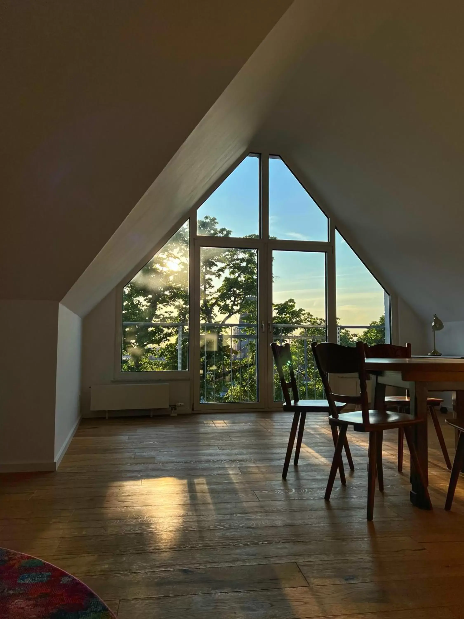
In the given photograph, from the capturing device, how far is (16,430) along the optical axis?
2.71m

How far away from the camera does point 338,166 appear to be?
4664mm

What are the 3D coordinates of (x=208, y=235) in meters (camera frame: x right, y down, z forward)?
(-0.30, -0.94, 5.21)

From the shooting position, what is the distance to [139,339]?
16.3ft

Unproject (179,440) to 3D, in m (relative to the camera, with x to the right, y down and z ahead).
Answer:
(-0.46, 1.15, 3.55)

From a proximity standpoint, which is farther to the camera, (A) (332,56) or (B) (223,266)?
(B) (223,266)

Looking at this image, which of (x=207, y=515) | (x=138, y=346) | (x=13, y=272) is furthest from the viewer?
(x=138, y=346)

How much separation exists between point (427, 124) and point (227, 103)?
74.2 inches

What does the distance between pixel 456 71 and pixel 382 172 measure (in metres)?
1.36

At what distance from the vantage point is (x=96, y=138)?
188cm

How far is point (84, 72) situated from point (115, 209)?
74cm

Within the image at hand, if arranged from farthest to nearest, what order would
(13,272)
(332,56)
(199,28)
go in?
(332,56) → (13,272) → (199,28)

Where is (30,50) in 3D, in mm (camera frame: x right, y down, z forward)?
(-751, -966, 1517)

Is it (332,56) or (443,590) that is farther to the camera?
(332,56)

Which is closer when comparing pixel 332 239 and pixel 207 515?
pixel 207 515

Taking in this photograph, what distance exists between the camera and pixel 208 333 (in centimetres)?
513

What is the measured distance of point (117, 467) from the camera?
278 centimetres

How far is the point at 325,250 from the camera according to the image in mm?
5551

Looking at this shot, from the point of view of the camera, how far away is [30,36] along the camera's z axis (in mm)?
1479

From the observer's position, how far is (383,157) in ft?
13.1

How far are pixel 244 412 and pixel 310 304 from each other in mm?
1683

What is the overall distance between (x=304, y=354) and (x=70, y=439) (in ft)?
10.2

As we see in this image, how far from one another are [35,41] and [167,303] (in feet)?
12.1
